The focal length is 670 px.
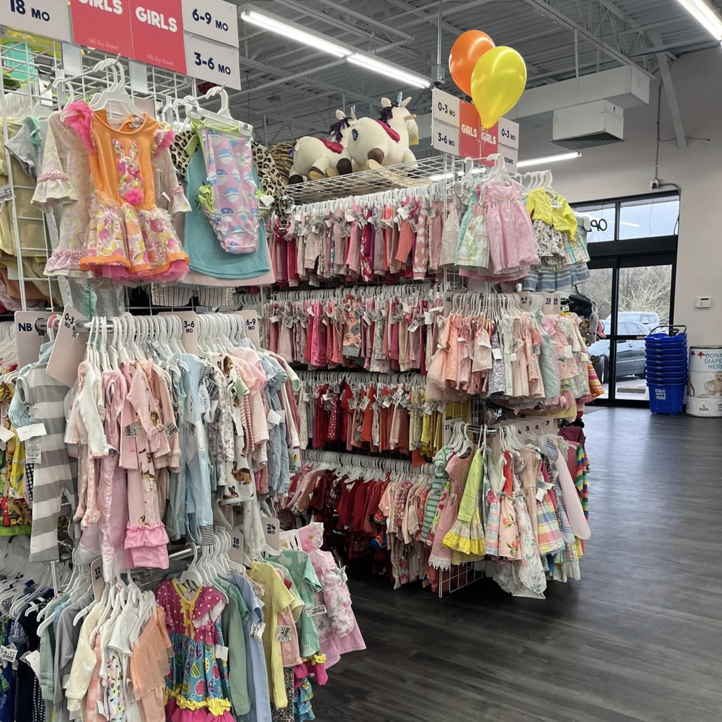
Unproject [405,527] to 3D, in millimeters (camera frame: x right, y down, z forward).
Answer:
(268, 993, 4008)

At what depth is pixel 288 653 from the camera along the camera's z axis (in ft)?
7.77

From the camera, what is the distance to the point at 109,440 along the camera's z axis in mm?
2016

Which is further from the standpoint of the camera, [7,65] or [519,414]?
[519,414]

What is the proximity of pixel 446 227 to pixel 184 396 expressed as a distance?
217cm

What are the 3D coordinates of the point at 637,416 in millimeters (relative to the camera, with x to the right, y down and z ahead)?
(4349, 870, 10562)

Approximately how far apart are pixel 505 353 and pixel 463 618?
1.49 metres

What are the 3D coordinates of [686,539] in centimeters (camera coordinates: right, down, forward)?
(235, 129, 484)

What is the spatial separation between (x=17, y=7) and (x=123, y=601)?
1.87 meters

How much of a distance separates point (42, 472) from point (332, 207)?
2.92 m

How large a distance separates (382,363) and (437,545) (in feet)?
3.90

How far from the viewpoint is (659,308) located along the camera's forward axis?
37.5ft

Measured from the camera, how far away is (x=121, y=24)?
7.34ft

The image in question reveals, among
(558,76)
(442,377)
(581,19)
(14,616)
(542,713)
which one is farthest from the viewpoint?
(558,76)

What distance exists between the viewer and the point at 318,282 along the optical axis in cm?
474

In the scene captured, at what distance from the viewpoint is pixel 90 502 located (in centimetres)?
199

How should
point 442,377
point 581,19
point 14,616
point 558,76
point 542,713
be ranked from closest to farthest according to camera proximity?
point 14,616, point 542,713, point 442,377, point 581,19, point 558,76

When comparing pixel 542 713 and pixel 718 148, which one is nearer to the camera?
pixel 542 713

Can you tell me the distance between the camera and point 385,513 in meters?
4.11

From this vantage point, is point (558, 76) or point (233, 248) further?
point (558, 76)

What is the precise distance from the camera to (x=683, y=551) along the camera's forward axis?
4602mm

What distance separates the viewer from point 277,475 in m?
2.41

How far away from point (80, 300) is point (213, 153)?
696mm
